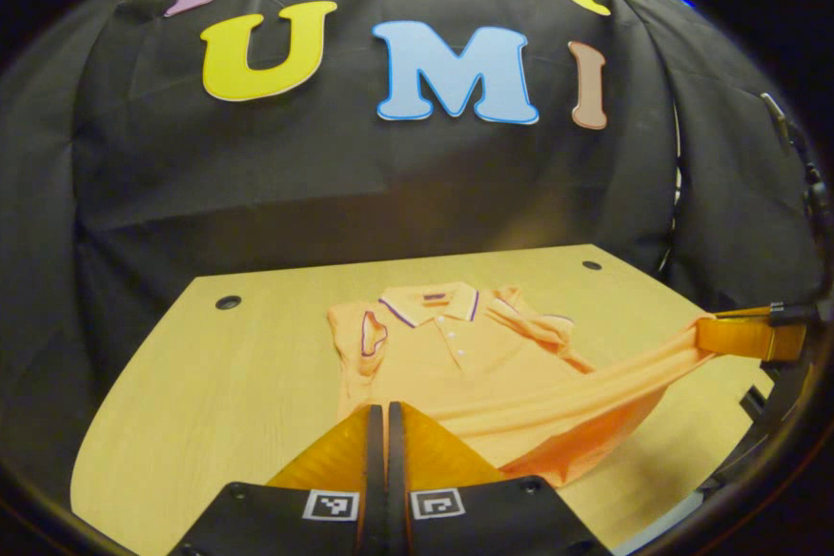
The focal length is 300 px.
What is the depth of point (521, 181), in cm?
69.9
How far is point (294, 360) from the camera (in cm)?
42.1
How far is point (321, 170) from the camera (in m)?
0.64
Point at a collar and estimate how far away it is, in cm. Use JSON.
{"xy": [418, 302], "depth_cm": 54.4}
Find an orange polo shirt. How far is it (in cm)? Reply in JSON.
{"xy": [448, 348], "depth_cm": 42.9}
